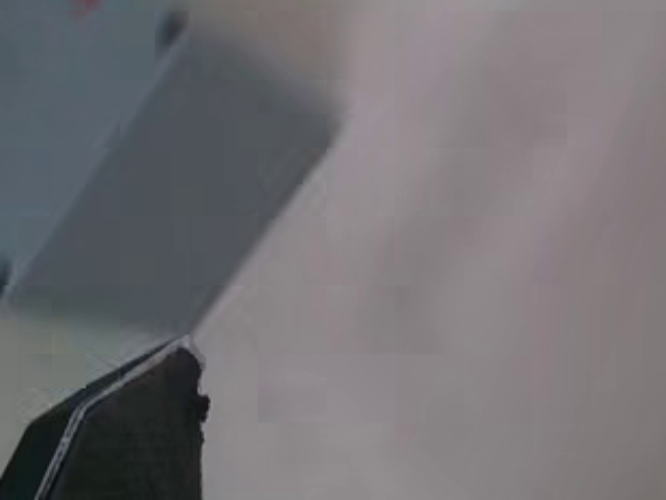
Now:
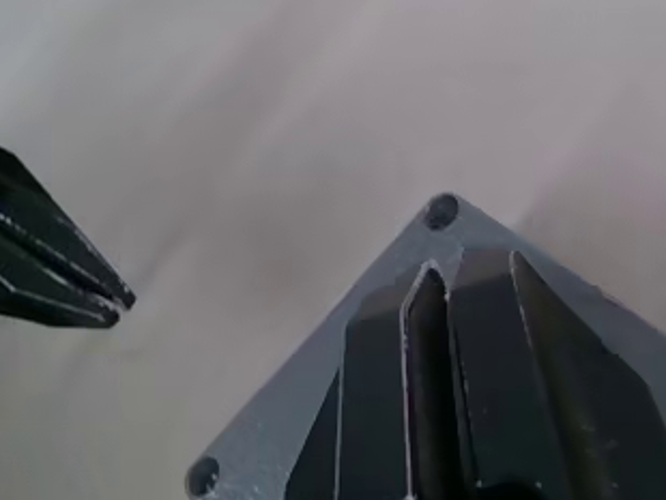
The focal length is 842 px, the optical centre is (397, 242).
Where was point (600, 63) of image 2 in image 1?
out of view
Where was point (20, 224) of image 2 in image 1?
moved
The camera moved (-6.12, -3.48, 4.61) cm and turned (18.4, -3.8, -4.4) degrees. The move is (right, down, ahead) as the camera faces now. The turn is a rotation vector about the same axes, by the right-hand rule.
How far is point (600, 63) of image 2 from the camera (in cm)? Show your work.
In image 1: out of view, so can't triangulate
Depth: about 22.2 cm
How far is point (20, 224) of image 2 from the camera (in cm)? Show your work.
In image 1: it moved, so can't triangulate
Depth: about 15.6 cm
